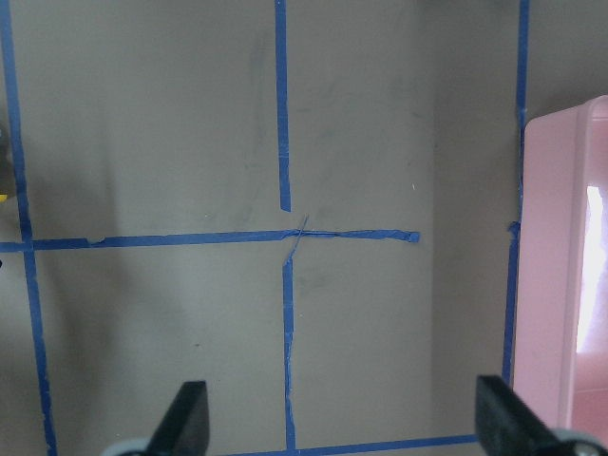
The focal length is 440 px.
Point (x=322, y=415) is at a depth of 18 in.
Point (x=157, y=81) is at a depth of 16 in.
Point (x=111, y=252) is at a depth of 16 in.
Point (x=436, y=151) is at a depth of 17 in.
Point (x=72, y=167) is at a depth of 16 in.
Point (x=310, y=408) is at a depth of 18 in.
